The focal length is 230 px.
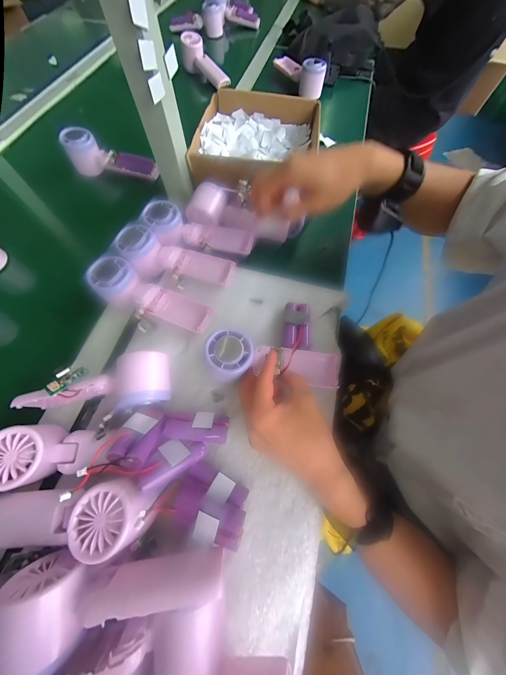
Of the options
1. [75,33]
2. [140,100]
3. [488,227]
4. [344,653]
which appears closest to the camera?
[488,227]

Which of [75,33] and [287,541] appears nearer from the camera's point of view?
[287,541]

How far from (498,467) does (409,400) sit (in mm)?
87

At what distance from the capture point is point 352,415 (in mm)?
343

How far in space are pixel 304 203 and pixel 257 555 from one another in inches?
15.09

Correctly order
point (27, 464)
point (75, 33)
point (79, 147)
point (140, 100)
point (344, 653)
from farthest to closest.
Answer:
point (75, 33), point (344, 653), point (79, 147), point (140, 100), point (27, 464)

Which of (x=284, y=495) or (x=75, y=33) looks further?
(x=75, y=33)

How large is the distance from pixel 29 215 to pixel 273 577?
0.852 m

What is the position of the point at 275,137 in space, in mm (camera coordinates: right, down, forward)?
(43, -385, 434)

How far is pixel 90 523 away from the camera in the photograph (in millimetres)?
188

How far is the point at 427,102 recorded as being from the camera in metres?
0.817

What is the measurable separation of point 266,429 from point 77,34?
101.9 centimetres

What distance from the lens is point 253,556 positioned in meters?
0.224

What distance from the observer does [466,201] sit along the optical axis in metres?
0.290

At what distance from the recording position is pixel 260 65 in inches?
30.68

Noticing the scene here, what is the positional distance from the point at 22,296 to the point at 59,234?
326 mm

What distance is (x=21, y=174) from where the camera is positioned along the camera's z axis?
0.515m

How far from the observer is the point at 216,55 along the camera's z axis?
71.1cm

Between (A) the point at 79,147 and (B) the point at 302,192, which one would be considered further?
(A) the point at 79,147

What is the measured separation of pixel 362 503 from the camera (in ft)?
0.674

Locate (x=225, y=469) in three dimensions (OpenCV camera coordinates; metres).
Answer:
(-0.031, 0.148, 0.252)

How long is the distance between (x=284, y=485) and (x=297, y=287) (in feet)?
0.855

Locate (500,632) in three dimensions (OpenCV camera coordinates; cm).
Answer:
(19.7, 23.5, 18.0)
